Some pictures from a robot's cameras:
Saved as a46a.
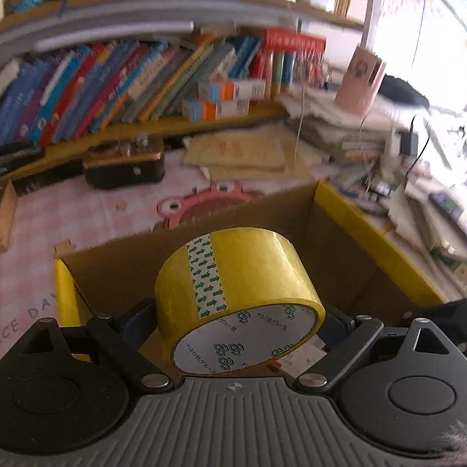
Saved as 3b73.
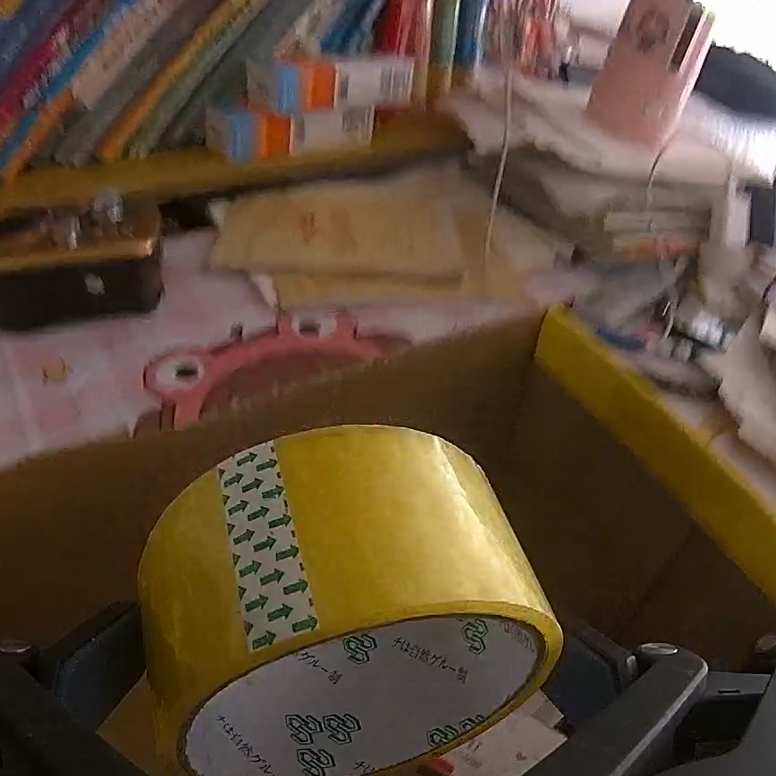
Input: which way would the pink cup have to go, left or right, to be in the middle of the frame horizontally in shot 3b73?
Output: left
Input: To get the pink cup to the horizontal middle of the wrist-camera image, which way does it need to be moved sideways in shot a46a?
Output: left
